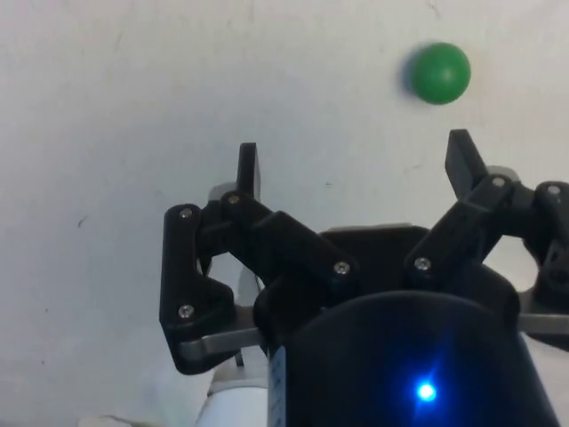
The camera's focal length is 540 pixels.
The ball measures 1.6 in across.
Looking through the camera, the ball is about 15.0 in away.
